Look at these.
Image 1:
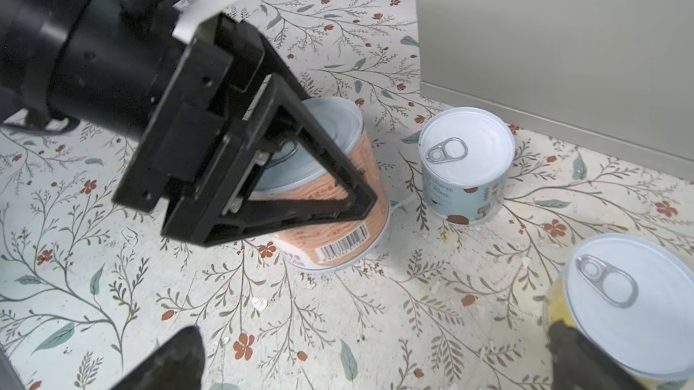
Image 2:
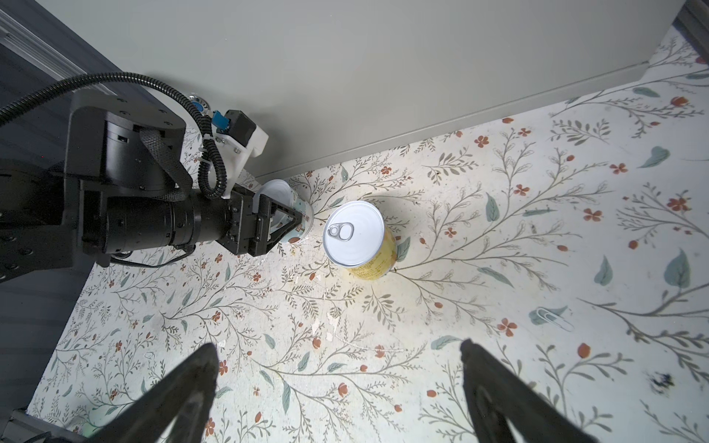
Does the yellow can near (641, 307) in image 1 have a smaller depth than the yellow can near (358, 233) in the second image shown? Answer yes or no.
yes
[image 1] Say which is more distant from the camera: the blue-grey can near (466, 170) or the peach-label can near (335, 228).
blue-grey can
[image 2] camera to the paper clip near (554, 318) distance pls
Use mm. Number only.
224
